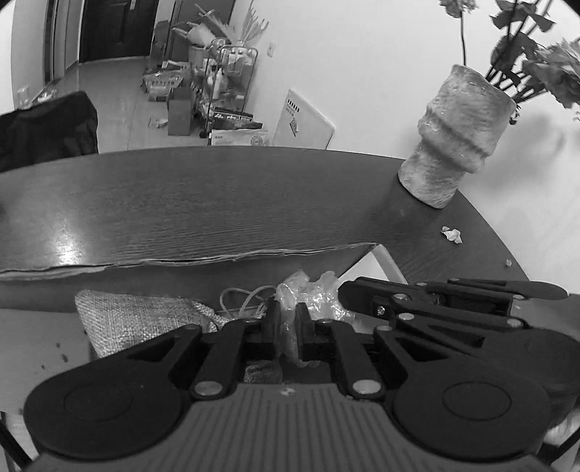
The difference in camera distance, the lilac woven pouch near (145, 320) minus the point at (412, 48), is -0.456 m.
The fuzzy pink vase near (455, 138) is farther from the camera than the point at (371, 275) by 0.136 m.
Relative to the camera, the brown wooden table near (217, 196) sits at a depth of 0.273 m.
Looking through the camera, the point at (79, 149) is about 0.627 m away.
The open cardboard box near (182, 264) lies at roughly 0.133 m from the camera.
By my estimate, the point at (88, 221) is 0.201 m from the camera.
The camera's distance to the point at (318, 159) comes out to 0.391 m.
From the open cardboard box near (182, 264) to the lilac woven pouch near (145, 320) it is 0.035 m.
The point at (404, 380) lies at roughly 0.061 m from the camera.
